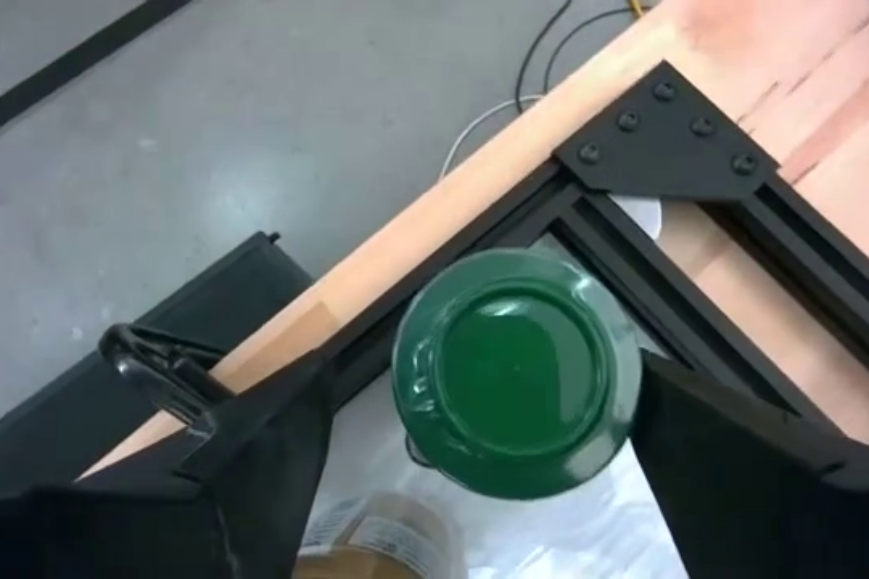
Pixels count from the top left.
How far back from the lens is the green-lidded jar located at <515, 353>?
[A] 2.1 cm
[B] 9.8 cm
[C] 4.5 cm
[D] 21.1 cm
B

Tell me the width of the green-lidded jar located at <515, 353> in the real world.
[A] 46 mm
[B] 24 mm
A

